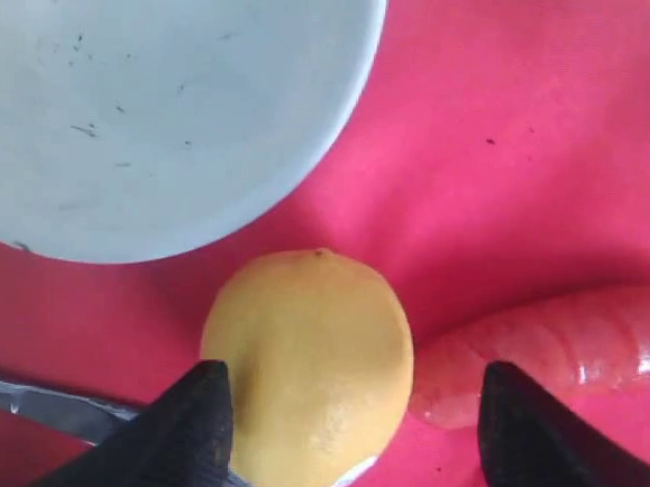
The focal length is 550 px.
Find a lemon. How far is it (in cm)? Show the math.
Position in the image: (305, 371)
Edges: (280, 252), (343, 478)
Size in the image = sqrt((343 - 280)**2 + (478 - 252)**2) = 235 px
Actual size ~ 5.7 cm
Distance = focal length * actual size / size in the image = 550 * 5.7 / 235 = 13.3 cm
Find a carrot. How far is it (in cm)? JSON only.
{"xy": [569, 349], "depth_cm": 14.8}
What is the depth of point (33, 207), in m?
0.137
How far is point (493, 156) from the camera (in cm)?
16.7
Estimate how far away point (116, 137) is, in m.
0.170
